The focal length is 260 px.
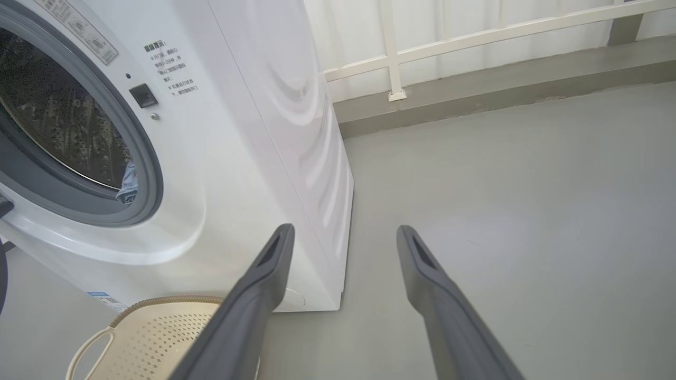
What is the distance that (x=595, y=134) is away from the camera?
0.639m

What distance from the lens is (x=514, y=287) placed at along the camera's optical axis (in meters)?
0.426

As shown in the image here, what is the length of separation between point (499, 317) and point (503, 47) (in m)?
0.928

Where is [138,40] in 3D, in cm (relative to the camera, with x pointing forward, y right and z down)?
(20.9, -16.9, -12.4)

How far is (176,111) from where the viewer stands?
24.7cm

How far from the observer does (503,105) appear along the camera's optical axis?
2.763 ft

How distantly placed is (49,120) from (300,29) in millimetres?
491

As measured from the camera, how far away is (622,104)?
2.268ft

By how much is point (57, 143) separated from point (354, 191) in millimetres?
634

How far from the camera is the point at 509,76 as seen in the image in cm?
87.5

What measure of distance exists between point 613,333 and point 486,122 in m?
0.643

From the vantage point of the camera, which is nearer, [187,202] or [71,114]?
[187,202]

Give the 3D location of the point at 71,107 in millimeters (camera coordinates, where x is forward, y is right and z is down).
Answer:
(494, -539, -162)

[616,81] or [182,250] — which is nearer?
[182,250]

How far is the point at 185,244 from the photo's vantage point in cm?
39.7

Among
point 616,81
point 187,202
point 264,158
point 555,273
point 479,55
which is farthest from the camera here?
point 479,55

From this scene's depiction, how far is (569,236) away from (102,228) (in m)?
0.818

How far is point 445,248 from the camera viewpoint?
52.4cm

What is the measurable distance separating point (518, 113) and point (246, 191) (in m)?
0.873

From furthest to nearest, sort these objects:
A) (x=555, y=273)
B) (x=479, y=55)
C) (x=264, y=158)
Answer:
(x=479, y=55) → (x=555, y=273) → (x=264, y=158)

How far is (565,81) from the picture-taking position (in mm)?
771

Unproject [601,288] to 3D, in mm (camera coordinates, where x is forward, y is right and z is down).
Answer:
(384, 403, 154)
